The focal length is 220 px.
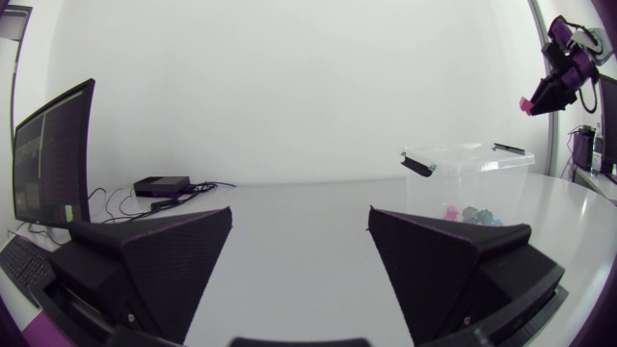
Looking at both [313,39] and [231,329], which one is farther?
[313,39]

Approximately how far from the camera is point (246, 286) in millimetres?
296

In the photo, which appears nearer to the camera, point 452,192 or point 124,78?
point 452,192

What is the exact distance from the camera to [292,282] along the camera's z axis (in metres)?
0.31

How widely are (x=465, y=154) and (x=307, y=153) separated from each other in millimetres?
531

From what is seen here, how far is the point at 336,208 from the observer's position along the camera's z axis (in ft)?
1.90

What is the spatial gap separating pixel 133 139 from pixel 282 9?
2.955 ft

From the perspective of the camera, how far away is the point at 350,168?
79.4cm

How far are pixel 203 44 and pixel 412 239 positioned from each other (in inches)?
36.81

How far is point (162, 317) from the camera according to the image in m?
0.04

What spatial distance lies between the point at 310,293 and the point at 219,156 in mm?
672

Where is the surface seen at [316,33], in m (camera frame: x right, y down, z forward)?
(0.063, -0.454, 0.708)

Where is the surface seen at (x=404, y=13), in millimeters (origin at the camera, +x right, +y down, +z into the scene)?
(417, -574, 657)

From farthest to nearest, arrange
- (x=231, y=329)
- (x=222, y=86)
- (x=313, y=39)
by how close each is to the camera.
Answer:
(x=222, y=86) → (x=313, y=39) → (x=231, y=329)

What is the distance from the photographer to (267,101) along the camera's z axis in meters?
0.77

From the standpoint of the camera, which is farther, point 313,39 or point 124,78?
point 124,78

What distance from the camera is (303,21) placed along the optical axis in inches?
27.64

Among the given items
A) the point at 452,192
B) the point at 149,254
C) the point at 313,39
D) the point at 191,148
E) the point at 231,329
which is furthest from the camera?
the point at 191,148

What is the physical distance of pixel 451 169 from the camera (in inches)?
9.97

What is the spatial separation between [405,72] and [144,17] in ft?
4.08

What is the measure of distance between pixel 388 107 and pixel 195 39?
32.35 inches

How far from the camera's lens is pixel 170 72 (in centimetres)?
77.3

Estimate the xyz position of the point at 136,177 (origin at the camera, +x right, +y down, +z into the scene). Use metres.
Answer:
(-0.826, 0.104, 0.881)
